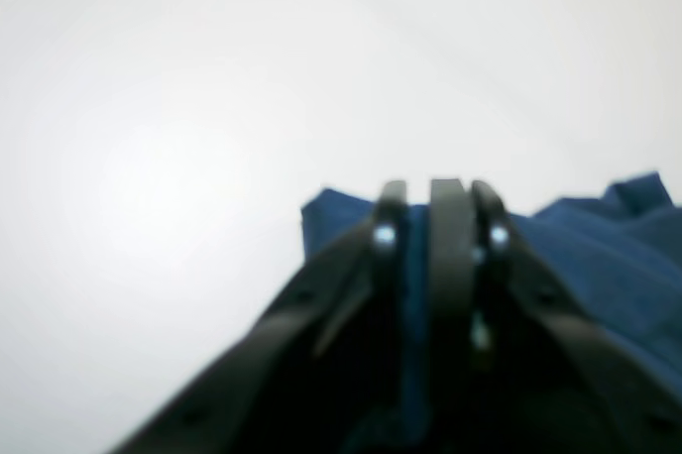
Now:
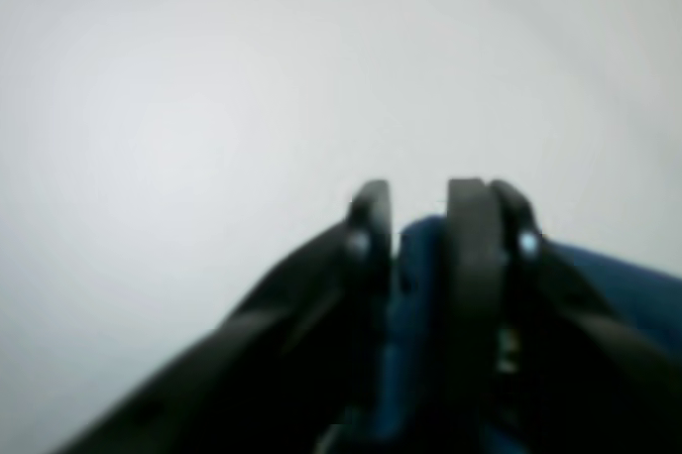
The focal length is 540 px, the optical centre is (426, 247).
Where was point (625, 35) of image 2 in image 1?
[497, 29]
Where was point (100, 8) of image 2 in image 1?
[87, 43]
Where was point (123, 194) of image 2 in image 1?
[111, 164]
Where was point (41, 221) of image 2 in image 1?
[54, 184]
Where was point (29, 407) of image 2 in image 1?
[53, 305]
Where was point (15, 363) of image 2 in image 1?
[42, 276]
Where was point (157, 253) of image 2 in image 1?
[137, 201]
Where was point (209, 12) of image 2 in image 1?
[166, 39]
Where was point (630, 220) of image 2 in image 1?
[509, 163]
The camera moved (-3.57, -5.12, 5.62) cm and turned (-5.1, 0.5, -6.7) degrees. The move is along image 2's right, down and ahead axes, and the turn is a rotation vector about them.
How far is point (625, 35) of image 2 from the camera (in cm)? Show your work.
In image 1: (497, 29)
Lens distortion: small
Corrected for the turn = (497, 29) rotated by (5.1, -0.5, 6.7) degrees = (524, -19)
Shift in x = 524 − 625 = -101 px
Pixels from centre = 524 − 426 = 98 px
Depth = (focal length × move right − pixels from centre × move ahead) ÷ shift = (540 × (-3.57) − 98 × 5.62) ÷ (-101) = (-1927.8 − 550.76) ÷ (-101) = -2478.56 ÷ (-101) = 24.5 cm
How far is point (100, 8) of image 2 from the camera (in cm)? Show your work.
In image 1: (87, 43)
Lens distortion: small
Corrected for the turn = (87, 43) rotated by (5.1, -0.5, 6.7) degrees = (96, -56)
Shift in y = -56 − 8 = -64 px
Pixels from centre = -56 − 247 = -303 px
Depth = (focal length × move down − pixels from centre × move ahead) ÷ shift = (540 × (-5.12) − (-303) × 5.62) ÷ (-64) = (-2764.8 − (-1702.86)) ÷ (-64) = -1061.94 ÷ (-64) = 16.6 cm
